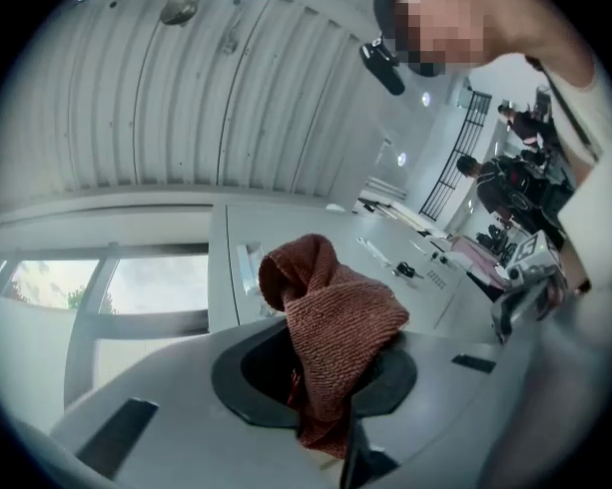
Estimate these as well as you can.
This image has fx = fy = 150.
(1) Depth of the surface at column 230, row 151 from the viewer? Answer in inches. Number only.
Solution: 40.3
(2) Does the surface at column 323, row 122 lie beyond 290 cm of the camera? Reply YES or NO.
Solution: NO.
